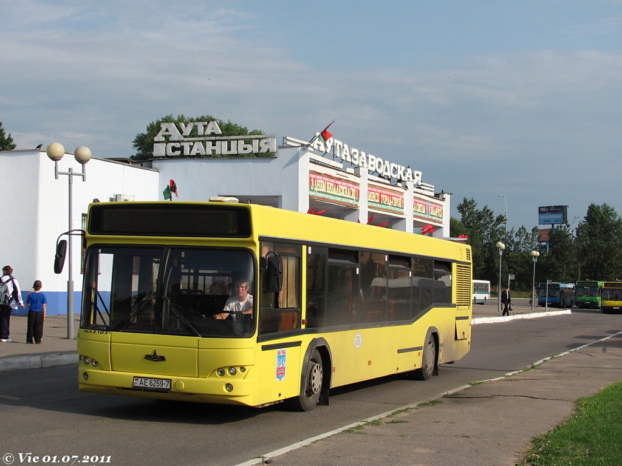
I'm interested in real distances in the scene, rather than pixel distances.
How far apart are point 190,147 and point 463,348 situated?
888 inches

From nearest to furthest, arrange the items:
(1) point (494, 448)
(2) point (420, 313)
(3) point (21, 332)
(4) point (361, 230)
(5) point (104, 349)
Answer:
1. (1) point (494, 448)
2. (5) point (104, 349)
3. (4) point (361, 230)
4. (2) point (420, 313)
5. (3) point (21, 332)

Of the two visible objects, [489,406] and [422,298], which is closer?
[489,406]

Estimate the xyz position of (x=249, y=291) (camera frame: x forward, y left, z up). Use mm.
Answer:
(8516, 715, -686)

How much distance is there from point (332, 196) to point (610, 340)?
15097 mm

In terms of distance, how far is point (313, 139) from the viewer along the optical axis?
3544 cm

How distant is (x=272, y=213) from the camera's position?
29.7ft

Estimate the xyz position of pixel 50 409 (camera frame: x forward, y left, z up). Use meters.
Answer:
(9.51, 3.41, -2.31)

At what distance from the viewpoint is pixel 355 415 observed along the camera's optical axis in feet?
32.7

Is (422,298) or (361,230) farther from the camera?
(422,298)

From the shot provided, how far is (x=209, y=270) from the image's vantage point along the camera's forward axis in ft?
28.2

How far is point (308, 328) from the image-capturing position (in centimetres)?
984

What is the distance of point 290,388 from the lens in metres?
9.30

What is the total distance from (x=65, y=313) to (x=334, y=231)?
68.8 ft

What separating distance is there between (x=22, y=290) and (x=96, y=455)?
74.9 ft

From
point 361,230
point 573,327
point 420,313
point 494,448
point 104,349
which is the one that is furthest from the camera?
point 573,327

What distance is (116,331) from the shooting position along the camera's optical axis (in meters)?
8.77

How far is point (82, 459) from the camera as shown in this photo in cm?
669

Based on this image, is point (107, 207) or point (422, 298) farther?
point (422, 298)

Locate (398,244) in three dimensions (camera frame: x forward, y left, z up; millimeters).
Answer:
(13203, -1593, -204)

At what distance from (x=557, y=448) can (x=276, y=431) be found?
10.3ft

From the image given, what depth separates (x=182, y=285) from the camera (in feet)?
28.3

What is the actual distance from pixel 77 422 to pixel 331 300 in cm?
385
